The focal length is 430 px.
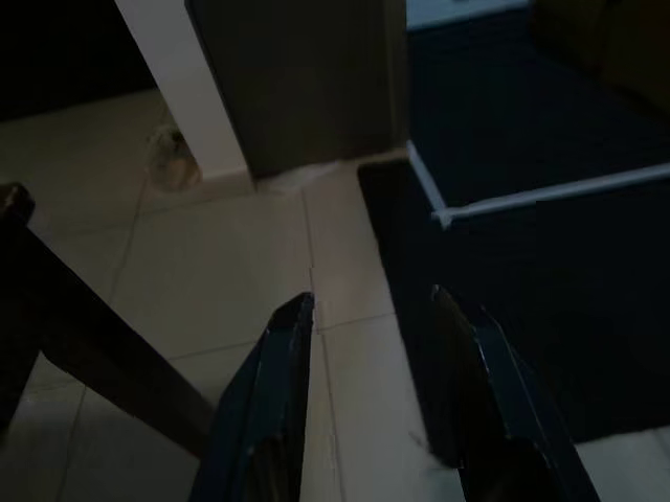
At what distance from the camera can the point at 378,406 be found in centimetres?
81.7

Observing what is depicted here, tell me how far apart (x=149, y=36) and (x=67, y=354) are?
35.29 inches

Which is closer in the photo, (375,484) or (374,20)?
(375,484)

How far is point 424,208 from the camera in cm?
112.2

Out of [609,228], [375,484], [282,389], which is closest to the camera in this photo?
[282,389]

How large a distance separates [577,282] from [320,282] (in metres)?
0.558

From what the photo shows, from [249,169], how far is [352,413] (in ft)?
2.547

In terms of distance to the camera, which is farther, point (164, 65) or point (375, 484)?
point (164, 65)

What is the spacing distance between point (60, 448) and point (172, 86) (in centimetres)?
85.0

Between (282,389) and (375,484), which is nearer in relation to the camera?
(282,389)

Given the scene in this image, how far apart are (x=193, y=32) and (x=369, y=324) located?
772 millimetres

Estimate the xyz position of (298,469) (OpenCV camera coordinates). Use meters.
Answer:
(-0.008, 0.041, 0.081)

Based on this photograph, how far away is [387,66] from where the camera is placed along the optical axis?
110.5cm

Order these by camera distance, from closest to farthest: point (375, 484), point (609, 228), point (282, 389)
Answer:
1. point (282, 389)
2. point (375, 484)
3. point (609, 228)

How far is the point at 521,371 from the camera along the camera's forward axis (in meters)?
0.074

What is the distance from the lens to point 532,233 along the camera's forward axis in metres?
1.006

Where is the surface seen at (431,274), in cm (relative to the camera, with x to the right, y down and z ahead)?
(20.8, 5.1, 98.3)

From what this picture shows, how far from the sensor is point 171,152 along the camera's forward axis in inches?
52.89

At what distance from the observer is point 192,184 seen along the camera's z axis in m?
1.332

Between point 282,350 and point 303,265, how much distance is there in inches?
39.09

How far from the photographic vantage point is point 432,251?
102.5 cm

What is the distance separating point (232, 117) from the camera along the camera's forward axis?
3.800ft

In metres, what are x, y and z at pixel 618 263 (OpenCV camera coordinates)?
(0.591, 0.023, 0.916)
